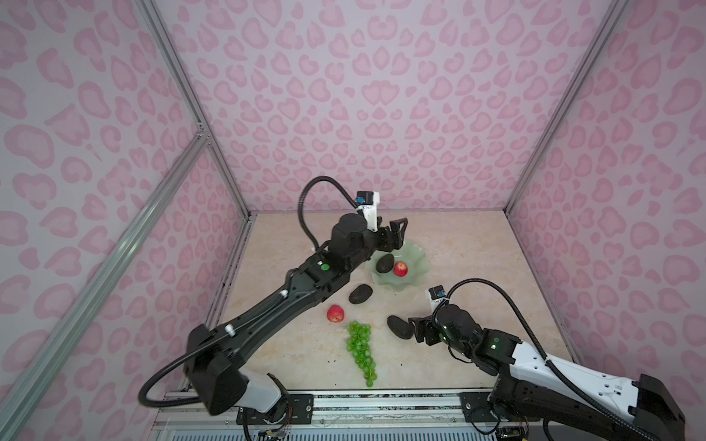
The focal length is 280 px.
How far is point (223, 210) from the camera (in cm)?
110.3
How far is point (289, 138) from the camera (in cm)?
100.4
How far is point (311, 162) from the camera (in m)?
1.082
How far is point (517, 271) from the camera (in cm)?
103.6
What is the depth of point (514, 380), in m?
0.656
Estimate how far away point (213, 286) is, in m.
1.036
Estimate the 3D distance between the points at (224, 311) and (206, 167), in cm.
51.5
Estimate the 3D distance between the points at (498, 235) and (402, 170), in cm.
48.5
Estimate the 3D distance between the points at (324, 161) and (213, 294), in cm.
66.0
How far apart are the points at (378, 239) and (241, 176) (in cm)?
76.5
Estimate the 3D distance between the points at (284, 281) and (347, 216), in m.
0.172
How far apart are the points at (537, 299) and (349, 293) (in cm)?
65.9
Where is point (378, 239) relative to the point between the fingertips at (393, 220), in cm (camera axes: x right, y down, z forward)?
-4.3, 4.8, -8.7
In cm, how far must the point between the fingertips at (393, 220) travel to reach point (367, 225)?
19.8
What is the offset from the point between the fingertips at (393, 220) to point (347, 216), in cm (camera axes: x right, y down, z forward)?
-11.2, 0.2, -16.8
